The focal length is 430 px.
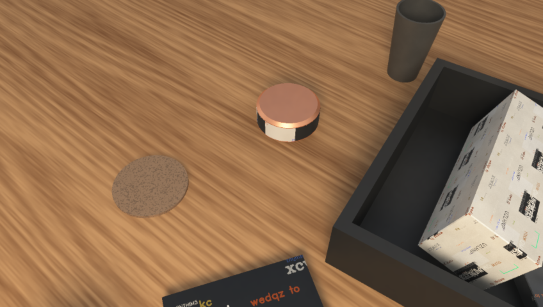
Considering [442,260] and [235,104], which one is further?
[235,104]

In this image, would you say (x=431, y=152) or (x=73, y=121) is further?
(x=73, y=121)

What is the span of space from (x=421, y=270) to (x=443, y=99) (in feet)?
0.966

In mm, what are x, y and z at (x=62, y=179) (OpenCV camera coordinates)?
(-257, 32, 527)

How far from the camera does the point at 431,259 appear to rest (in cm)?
45.7

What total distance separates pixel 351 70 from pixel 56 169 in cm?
43.9

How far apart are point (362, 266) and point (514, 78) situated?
426 mm

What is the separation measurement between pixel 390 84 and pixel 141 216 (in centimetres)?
40.1

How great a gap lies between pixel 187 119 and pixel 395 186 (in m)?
0.291

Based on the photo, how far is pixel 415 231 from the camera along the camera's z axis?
0.478 meters

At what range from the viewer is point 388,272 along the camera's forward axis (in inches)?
15.78

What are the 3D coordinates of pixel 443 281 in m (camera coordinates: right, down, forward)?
(0.147, 0.109, 0.367)

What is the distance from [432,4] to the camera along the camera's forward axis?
1.941 ft

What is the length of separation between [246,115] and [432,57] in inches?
12.56

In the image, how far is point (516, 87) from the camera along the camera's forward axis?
20.67 inches

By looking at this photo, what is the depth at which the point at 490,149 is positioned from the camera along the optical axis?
42.0 centimetres

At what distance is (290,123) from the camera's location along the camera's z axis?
1.775 ft

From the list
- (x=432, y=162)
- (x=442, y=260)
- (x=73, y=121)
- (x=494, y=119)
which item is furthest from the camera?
(x=73, y=121)

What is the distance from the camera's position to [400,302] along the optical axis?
1.396 feet

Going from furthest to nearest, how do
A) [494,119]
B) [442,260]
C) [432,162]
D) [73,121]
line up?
[73,121] → [432,162] → [494,119] → [442,260]

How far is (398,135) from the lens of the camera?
47.4 cm

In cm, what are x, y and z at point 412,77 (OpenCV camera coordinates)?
(20.9, -11.3, 63.8)

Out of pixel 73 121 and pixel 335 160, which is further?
pixel 73 121
